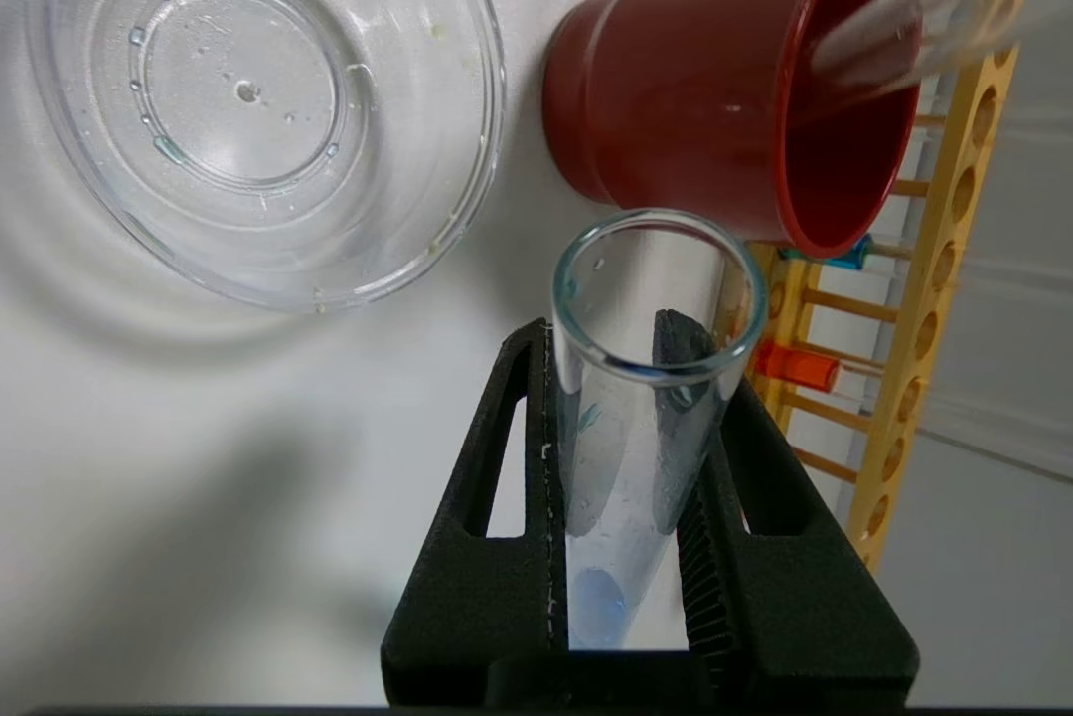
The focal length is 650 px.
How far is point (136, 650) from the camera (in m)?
0.167
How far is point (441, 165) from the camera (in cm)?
19.1
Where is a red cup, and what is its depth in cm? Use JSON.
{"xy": [682, 88], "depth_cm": 16.4}
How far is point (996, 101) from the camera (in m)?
0.252
